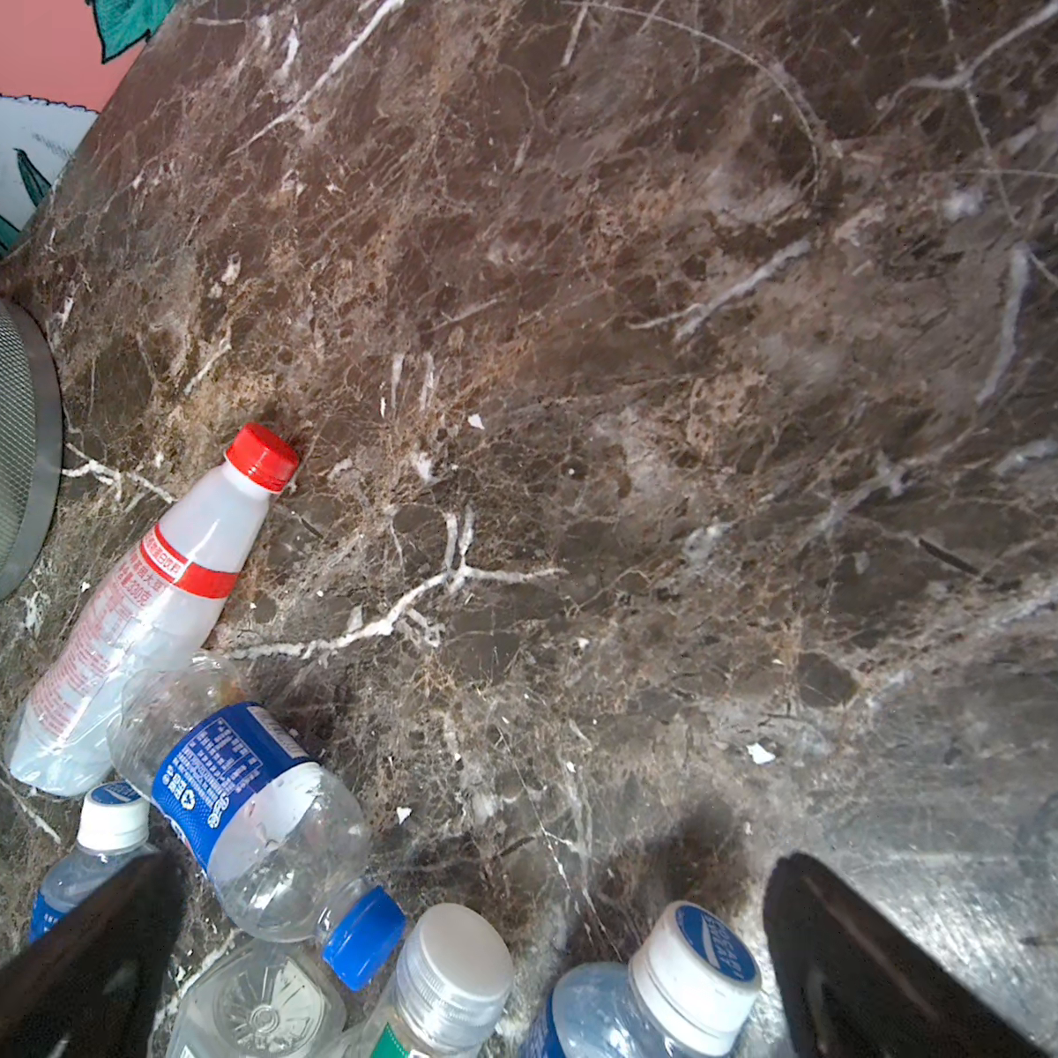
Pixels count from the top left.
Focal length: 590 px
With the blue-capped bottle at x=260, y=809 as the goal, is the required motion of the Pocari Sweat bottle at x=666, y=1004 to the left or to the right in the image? left
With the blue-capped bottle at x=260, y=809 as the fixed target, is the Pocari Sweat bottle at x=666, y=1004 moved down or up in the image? up
